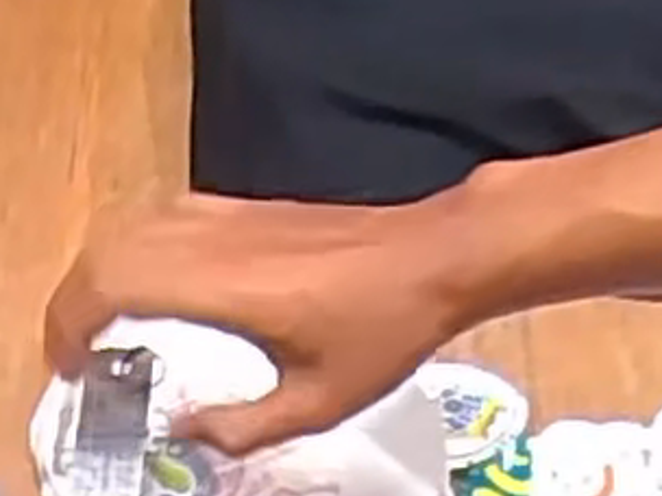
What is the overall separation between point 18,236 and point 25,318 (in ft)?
0.174

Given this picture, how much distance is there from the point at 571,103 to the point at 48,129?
0.930 ft

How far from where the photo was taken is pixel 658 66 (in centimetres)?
74.0

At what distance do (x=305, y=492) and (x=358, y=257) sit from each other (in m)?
0.174

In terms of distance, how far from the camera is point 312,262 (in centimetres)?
54.6

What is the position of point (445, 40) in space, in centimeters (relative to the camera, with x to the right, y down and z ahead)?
(5.6, -10.3, 76.7)

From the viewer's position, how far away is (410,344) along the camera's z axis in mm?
548

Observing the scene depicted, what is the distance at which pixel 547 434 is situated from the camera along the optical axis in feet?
2.302

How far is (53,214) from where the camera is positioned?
0.768 metres

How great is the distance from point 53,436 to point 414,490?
0.544ft

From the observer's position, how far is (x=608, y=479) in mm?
698

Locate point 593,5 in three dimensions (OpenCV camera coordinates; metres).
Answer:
(0.134, -0.125, 0.801)

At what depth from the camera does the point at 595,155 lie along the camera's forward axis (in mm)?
538

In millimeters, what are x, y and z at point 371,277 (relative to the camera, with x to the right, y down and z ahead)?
(14, 11, 544)

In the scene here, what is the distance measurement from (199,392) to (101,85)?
22.8cm

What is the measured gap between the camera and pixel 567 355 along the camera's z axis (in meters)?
0.757

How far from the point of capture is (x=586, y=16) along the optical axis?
2.597 feet
